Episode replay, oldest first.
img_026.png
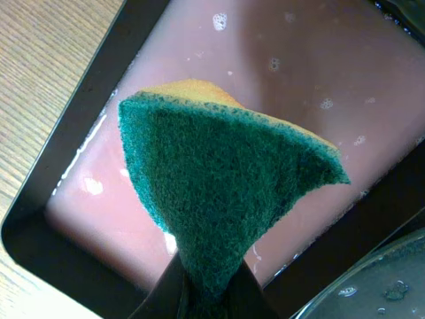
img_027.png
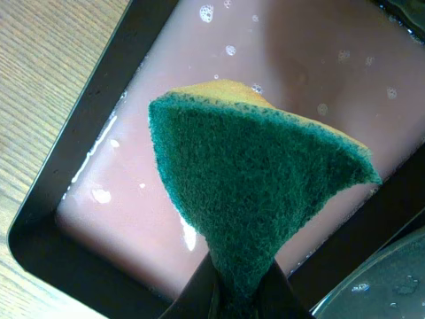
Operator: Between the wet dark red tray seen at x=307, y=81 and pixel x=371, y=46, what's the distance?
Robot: around 4.1 cm
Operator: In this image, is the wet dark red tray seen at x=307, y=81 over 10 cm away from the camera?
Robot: yes
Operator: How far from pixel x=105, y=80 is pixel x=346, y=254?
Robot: around 18.3 cm
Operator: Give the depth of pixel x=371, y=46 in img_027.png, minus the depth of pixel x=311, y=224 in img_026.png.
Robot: -4.5 cm
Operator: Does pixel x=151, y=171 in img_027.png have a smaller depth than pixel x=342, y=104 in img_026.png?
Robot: no
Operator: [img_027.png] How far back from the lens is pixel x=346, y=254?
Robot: around 18.1 cm
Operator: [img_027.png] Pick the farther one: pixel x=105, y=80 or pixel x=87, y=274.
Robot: pixel x=87, y=274
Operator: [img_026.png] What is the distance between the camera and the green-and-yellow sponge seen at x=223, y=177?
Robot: around 7.1 cm
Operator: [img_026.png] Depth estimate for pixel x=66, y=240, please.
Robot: around 23.0 cm
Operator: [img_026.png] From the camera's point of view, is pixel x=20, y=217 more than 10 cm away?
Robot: yes
